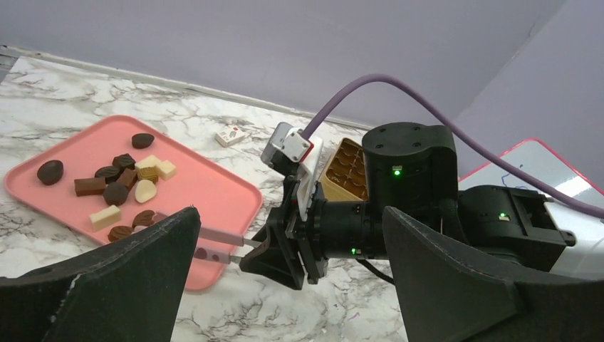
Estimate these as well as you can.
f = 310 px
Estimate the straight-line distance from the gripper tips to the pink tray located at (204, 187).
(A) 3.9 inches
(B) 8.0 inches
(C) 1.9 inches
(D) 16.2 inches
D
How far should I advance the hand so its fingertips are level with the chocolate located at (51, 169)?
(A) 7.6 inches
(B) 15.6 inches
A
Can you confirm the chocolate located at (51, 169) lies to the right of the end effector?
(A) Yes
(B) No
B
